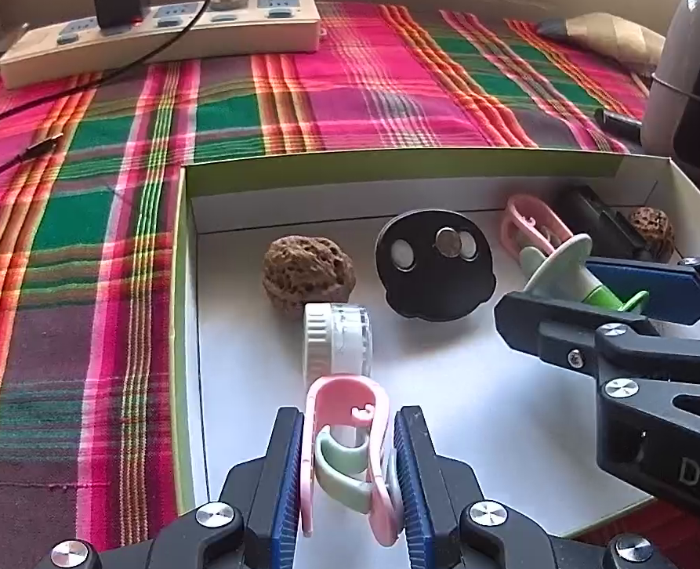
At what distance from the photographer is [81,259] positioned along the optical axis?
18.1 centimetres

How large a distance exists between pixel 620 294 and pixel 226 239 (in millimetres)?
151

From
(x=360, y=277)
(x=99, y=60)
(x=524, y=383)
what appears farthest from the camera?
(x=99, y=60)

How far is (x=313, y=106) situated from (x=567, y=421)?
0.702ft

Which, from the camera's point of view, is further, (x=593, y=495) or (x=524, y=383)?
(x=524, y=383)

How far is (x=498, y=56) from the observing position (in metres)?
0.372

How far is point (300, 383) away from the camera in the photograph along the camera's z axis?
6.02 inches

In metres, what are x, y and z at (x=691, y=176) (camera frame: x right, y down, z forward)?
(0.234, -0.076, 0.265)

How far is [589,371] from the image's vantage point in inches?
4.50

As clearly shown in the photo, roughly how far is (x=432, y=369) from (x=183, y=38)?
11.53 inches

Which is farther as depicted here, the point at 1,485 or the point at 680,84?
the point at 680,84

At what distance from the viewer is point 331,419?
12.3 centimetres

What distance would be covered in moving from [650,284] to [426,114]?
0.583ft

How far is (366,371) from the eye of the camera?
137 millimetres

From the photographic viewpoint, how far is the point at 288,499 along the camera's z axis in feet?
0.279

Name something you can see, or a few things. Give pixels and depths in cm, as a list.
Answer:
- pink clip [348, 456]: 11.3 cm

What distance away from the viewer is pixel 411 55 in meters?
0.345

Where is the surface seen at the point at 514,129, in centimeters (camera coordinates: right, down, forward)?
(10.3, -9.7, 27.9)
